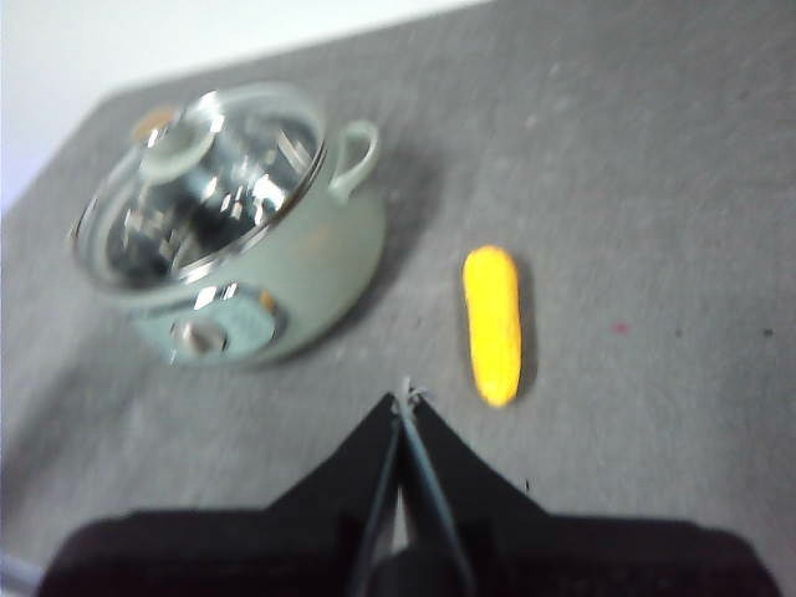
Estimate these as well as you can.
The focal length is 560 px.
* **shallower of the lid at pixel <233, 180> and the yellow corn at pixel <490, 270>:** the yellow corn
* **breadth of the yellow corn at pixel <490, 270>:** 3.6 centimeters
